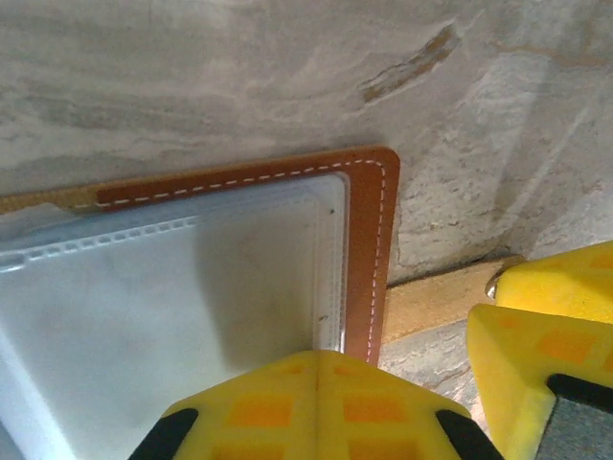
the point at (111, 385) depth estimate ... 0.07 meters
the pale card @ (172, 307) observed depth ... 0.07 meters
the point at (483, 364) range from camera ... 0.09 meters
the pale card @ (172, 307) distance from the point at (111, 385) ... 0.02 meters
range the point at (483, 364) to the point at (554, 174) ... 0.06 meters
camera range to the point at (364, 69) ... 0.07 meters
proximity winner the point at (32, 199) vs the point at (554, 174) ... the point at (32, 199)
